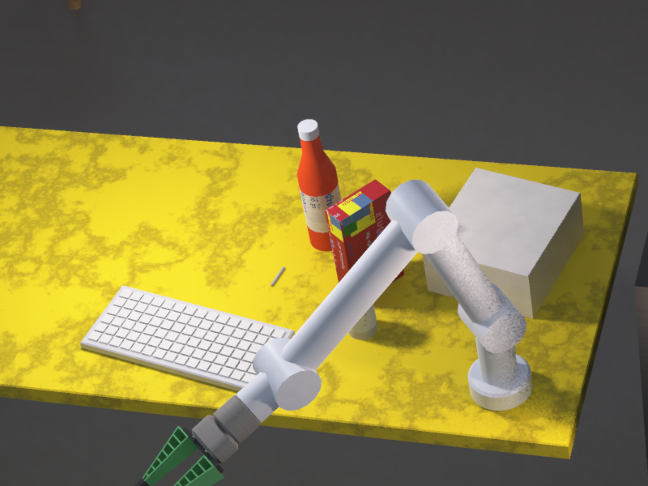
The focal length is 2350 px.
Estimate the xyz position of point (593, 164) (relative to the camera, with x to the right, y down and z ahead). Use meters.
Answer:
(0.536, -0.157, 4.676)

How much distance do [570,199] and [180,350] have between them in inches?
24.57

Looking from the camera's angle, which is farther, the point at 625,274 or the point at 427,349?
the point at 625,274

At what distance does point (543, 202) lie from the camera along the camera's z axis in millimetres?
3512

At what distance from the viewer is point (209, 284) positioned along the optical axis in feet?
11.86

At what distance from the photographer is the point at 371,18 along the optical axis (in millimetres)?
5118

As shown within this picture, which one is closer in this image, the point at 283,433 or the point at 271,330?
the point at 271,330

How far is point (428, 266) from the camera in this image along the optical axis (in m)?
3.50

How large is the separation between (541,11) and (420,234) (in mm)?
2083

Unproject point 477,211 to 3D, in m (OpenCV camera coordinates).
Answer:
(0.230, -0.047, 3.518)

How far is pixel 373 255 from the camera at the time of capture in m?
3.10

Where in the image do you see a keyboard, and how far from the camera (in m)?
(181, 338), 3.515 m

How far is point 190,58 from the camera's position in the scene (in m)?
5.10

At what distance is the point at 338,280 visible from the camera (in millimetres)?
3535

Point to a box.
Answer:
[515, 235]

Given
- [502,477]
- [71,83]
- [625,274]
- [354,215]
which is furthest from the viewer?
[71,83]

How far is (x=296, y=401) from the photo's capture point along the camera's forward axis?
124.97 inches

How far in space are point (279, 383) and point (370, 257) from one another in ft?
0.70

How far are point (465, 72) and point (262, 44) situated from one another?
0.47 m
